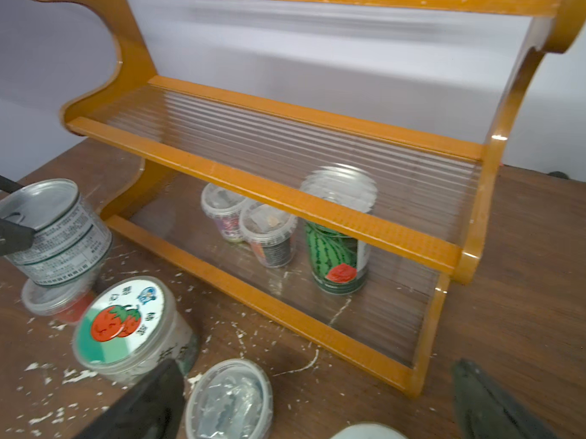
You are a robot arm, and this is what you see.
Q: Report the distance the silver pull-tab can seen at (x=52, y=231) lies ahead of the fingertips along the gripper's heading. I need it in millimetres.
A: 138 mm
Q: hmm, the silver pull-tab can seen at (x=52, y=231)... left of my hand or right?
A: Left
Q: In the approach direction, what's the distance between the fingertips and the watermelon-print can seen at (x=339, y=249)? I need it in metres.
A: 0.175 m
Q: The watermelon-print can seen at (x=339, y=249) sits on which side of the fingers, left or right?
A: Right
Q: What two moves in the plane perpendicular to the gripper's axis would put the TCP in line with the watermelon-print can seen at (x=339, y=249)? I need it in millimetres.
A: Right: 23 mm, down: 66 mm
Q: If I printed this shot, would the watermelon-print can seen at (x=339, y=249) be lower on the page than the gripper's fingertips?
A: No
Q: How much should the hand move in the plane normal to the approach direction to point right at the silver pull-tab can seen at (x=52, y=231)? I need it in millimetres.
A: Left: 215 mm, down: 28 mm
